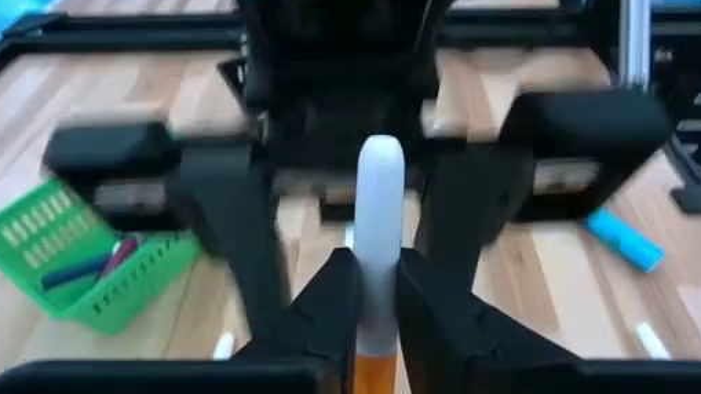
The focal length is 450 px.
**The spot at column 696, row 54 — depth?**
0.530 m.

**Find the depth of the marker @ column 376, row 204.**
0.097 m.

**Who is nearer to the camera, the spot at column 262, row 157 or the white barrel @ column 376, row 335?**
The white barrel @ column 376, row 335.

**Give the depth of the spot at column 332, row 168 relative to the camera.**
0.143 m.

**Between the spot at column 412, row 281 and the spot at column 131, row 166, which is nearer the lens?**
The spot at column 412, row 281.

